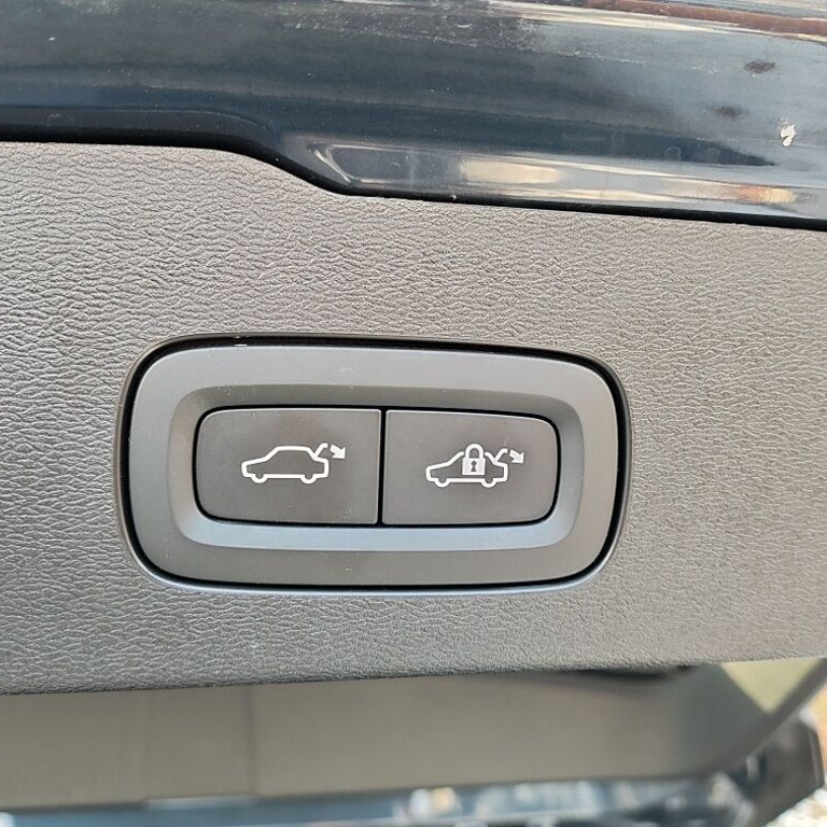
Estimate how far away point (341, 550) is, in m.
0.145
